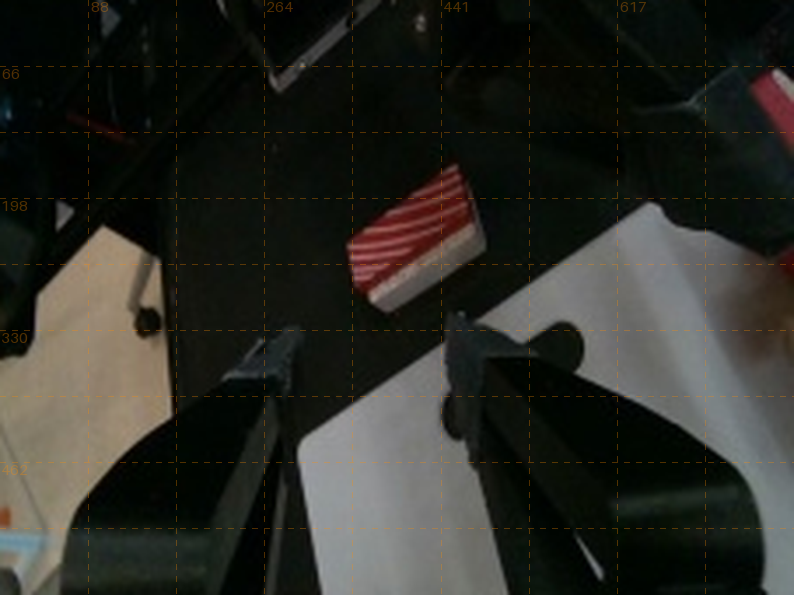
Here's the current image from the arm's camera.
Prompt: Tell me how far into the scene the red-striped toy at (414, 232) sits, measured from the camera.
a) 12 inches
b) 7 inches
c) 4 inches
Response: a

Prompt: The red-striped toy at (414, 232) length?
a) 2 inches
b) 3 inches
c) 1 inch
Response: b

